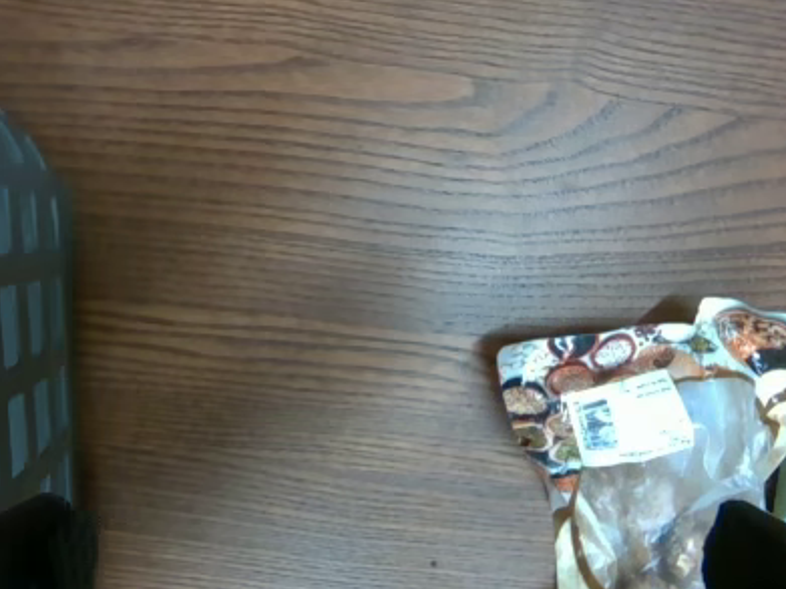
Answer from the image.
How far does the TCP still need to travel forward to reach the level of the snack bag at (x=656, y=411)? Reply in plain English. 16.6 centimeters along the approach axis.
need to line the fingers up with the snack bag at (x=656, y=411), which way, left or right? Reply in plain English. Right, that's it.
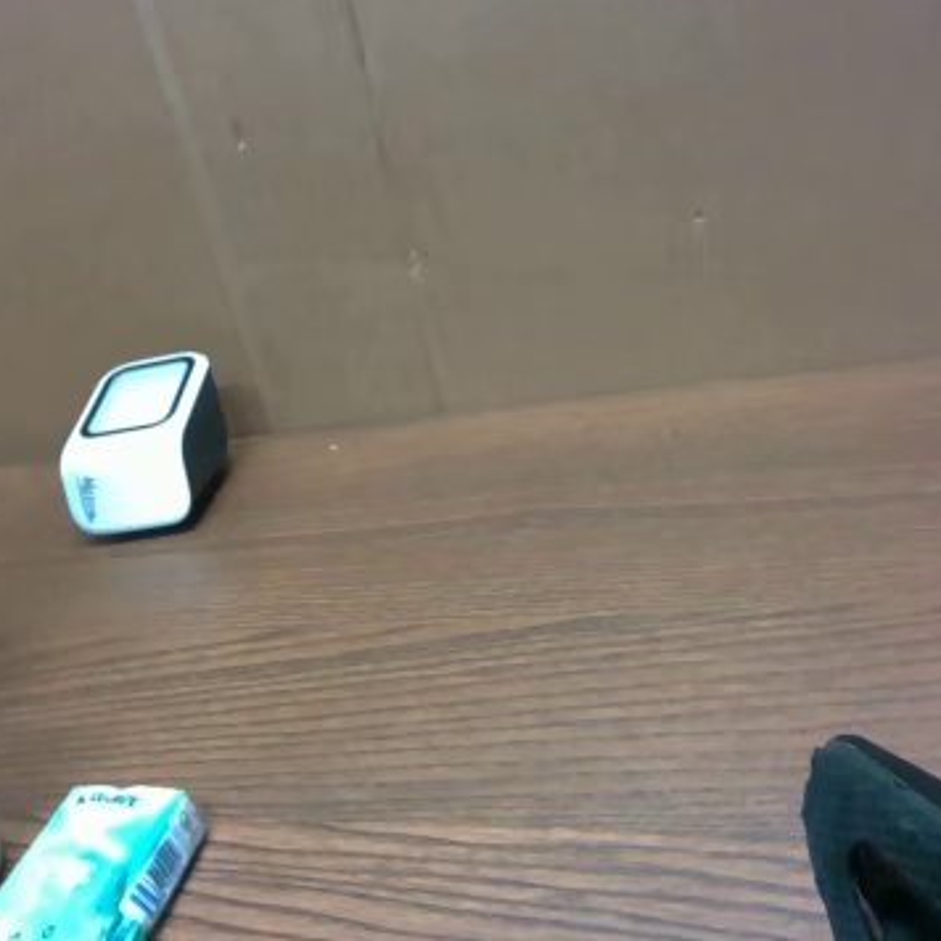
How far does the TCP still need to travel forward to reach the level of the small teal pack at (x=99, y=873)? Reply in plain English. 13.7 centimeters along the approach axis.
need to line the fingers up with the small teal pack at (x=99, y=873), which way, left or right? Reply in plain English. Left, that's it.
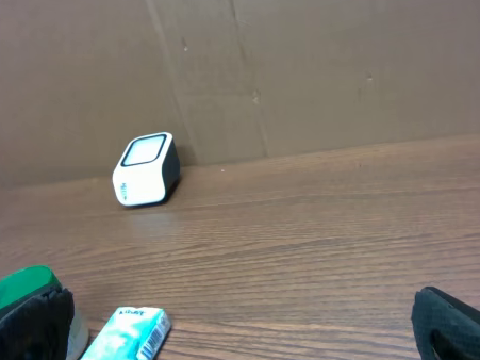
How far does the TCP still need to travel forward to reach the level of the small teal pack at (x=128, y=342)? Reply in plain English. 13.7 centimeters along the approach axis.
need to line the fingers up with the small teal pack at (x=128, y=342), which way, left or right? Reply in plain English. Left, that's it.
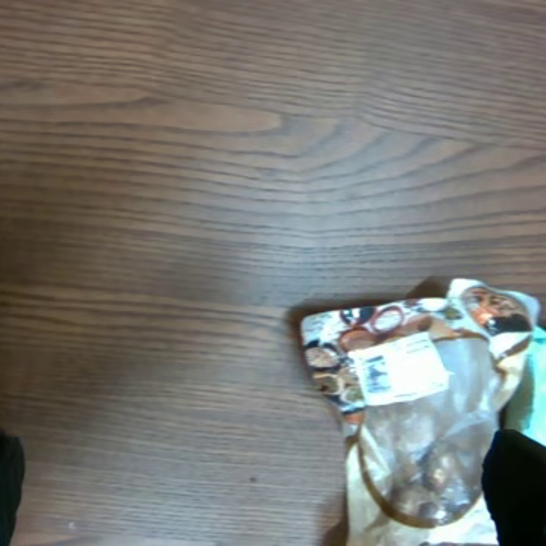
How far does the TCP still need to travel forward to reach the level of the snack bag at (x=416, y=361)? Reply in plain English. 16.9 centimeters along the approach axis.
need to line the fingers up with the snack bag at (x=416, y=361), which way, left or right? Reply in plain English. Right, that's it.
